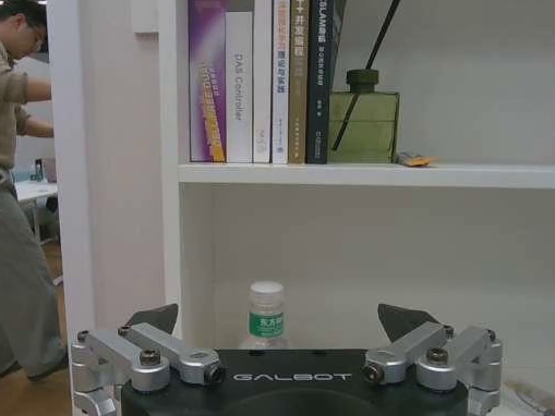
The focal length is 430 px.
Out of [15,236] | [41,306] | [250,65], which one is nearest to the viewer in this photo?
[250,65]

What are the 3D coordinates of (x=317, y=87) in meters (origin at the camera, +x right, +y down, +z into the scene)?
(0.044, -0.135, 0.483)

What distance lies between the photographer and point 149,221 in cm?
70.6

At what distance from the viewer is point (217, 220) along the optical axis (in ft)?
2.28

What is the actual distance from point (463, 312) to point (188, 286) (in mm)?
476

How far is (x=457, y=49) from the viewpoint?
65.6 centimetres

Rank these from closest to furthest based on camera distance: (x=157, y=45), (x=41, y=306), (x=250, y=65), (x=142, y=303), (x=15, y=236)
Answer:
(x=250, y=65) < (x=157, y=45) < (x=142, y=303) < (x=15, y=236) < (x=41, y=306)

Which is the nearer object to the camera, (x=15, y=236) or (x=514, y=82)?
(x=514, y=82)

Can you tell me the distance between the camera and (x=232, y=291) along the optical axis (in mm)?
715

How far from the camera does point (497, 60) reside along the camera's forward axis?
65.8 centimetres

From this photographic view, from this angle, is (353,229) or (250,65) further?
(353,229)

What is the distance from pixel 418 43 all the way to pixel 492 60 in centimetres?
11.5

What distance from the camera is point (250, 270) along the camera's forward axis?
71.0cm

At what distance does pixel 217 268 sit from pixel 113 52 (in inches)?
15.05

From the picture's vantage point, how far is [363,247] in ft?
2.31

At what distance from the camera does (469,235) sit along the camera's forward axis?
2.300 ft

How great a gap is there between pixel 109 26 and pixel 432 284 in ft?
2.17

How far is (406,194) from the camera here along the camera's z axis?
2.263 feet

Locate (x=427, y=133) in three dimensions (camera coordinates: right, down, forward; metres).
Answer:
(0.232, -0.116, 0.676)

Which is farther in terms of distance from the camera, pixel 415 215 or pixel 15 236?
pixel 15 236

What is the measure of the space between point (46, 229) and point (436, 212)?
4514 mm

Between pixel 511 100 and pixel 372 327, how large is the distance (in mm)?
419

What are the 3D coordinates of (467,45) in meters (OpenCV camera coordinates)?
(0.283, -0.244, 0.655)
